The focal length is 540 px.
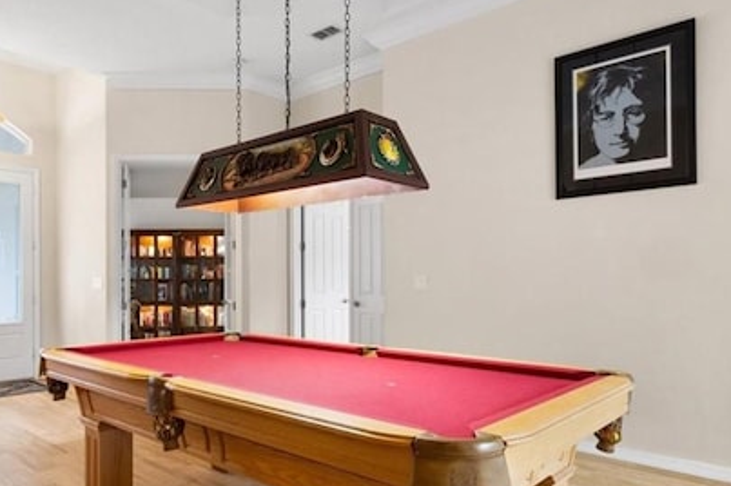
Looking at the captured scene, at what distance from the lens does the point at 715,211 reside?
10.6 ft

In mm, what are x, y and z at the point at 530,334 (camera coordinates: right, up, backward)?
(1087, -626, -3776)

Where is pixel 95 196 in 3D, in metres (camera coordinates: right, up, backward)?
(-2.81, 0.48, -5.39)

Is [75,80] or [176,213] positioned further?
[176,213]

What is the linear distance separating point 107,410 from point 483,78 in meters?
3.28

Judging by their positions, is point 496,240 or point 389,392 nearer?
point 389,392

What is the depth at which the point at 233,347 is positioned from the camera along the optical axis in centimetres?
301

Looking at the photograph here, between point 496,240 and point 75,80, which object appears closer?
point 496,240

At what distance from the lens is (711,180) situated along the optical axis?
3.24 metres

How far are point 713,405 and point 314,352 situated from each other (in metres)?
2.23

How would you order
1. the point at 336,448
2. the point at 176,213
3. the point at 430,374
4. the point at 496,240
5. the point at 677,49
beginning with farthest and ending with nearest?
1. the point at 176,213
2. the point at 496,240
3. the point at 677,49
4. the point at 430,374
5. the point at 336,448

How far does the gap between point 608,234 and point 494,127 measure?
107 centimetres

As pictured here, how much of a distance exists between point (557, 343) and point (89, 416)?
286 cm

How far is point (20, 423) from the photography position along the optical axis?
153 inches

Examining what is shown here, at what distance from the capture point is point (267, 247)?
5.66 meters

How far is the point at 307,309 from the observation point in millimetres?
5773

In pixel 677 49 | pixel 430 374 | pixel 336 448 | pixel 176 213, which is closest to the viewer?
pixel 336 448

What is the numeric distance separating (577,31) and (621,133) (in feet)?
2.41

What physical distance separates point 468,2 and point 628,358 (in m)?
2.63

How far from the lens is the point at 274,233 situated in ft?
18.8

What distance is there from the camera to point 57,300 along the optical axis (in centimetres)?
585

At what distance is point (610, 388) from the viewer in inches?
74.8

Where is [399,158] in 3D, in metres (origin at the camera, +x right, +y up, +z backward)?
(0.14, 0.36, -2.43)
